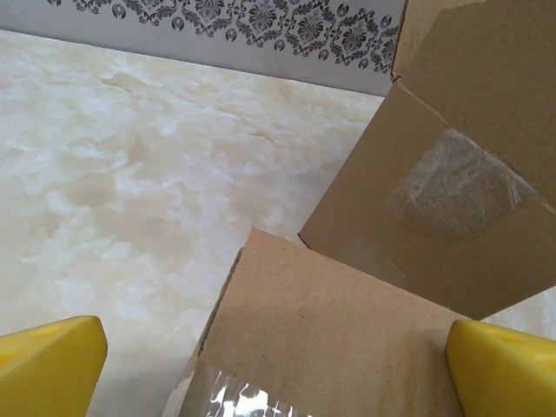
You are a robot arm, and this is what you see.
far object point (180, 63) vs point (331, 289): point (180, 63)
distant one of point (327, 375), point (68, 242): point (68, 242)
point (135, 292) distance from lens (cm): 22.4
